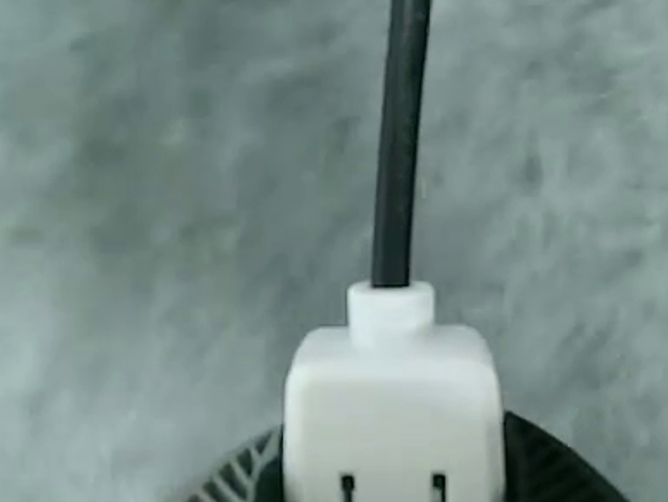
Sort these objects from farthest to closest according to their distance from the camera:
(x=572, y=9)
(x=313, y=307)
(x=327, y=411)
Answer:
(x=313, y=307) → (x=572, y=9) → (x=327, y=411)

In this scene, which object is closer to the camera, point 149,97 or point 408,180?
point 408,180

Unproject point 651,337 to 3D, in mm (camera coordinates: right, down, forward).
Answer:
(63, 17, 149)

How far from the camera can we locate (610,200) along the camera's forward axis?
146mm

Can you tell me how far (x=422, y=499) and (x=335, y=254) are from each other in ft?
0.208

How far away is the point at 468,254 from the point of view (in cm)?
15.3

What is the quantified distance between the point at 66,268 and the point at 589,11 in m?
0.116

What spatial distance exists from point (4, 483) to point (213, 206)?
8.4 cm

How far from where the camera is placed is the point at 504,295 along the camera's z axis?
0.501 feet

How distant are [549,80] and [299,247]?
0.058m

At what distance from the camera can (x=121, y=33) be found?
15.8 centimetres

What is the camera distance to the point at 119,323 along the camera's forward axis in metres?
0.170

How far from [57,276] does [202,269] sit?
32 millimetres

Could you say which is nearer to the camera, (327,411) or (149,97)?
(327,411)

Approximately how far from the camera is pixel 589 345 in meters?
0.151

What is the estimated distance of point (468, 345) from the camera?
10.9cm

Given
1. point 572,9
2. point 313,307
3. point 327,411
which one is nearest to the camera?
point 327,411

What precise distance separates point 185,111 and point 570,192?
76 mm

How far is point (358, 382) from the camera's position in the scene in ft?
0.348

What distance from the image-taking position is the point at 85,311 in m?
0.171

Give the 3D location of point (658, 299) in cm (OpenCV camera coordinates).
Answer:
(6.3, 0.9, 14.7)

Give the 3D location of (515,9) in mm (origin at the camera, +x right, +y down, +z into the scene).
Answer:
(33, -44, 143)

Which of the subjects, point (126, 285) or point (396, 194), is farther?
point (126, 285)
